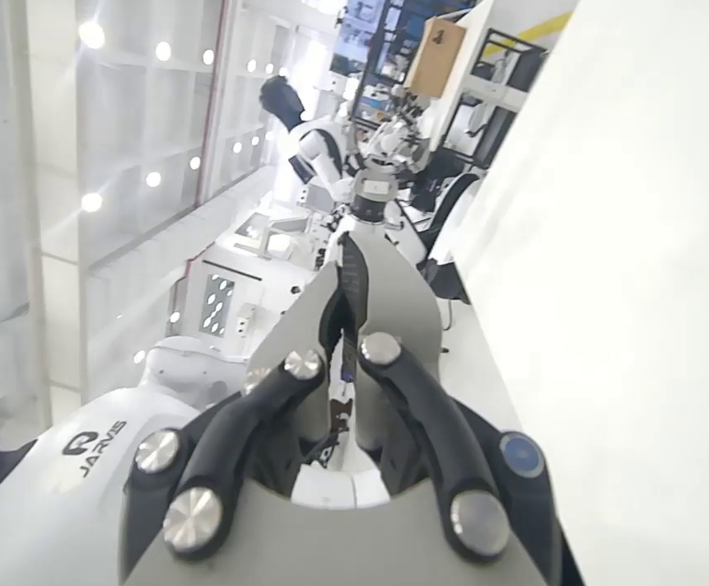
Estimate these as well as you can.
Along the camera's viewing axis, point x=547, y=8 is 2.30 m out.
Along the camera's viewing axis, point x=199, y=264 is 5.42 m out.
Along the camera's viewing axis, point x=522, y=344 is 0.42 m out.
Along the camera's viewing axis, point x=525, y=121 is 0.58 m out.
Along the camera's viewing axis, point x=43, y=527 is 0.38 m out.
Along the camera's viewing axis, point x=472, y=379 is 2.09 m out.
